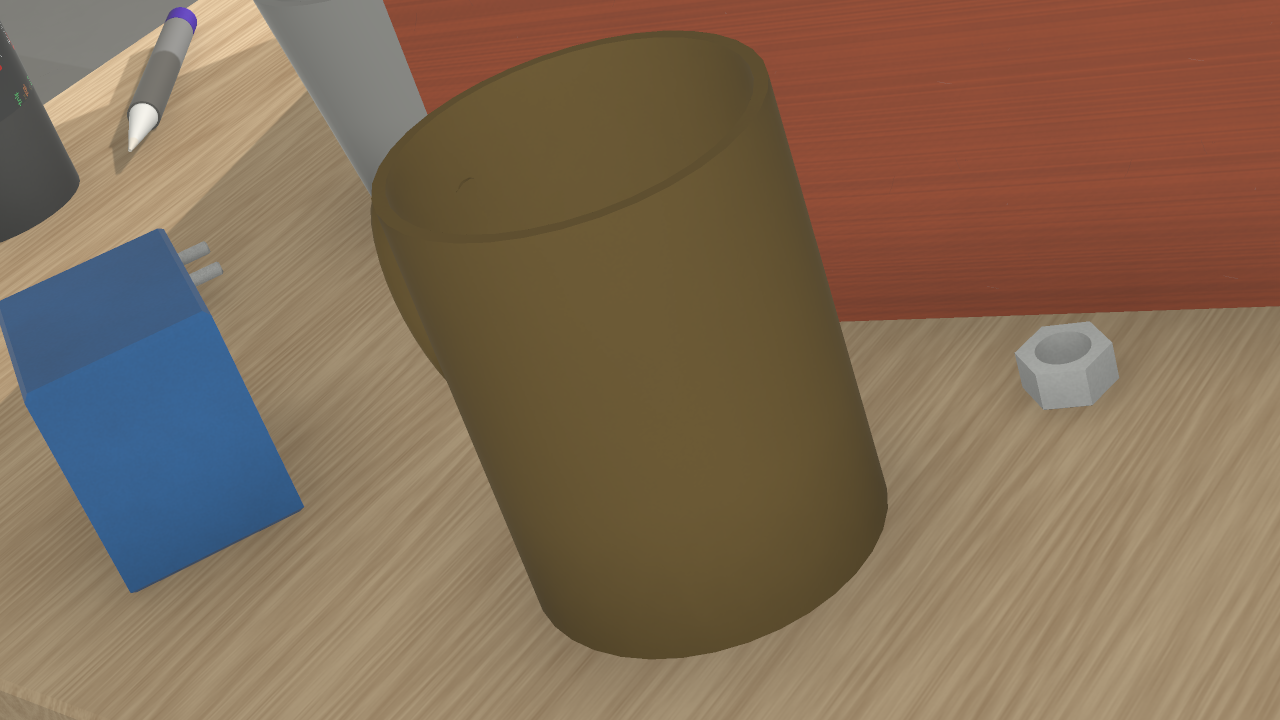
* **real distance the marker @ (160,74) to the mug @ (638,339):** 46.3cm
* **lens-to-point (102,289) distance:** 50.3cm
* **sensor-to-mug @ (638,339) distance:** 37.4cm
* **the block @ (145,410) z distance from camera:** 47.9cm
* **the marker @ (160,74) vs point (460,427) closest:** point (460,427)
* **point (748,7) observed depth:** 46.2cm
* **the nut @ (1067,365)–the block @ (145,410) distance:** 21.9cm
* **the nut @ (1067,365) distance from lens:** 44.5cm
